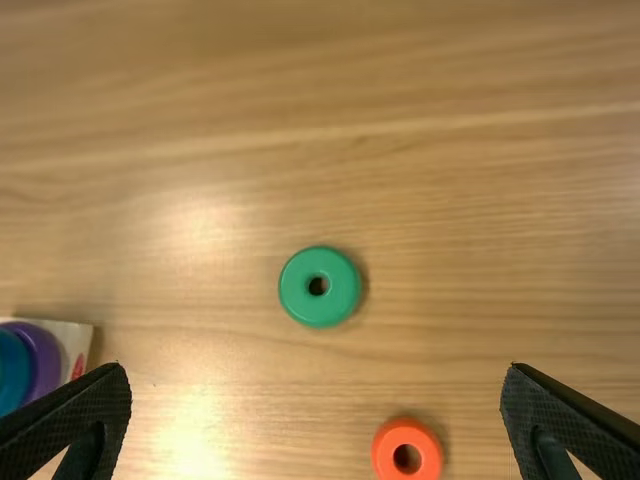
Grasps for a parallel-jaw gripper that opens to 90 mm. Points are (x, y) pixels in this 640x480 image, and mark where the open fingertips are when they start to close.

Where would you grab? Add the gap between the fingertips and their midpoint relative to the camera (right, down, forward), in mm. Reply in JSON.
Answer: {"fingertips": [[280, 325], [360, 251]], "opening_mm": 79, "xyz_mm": [5, 34, 283]}

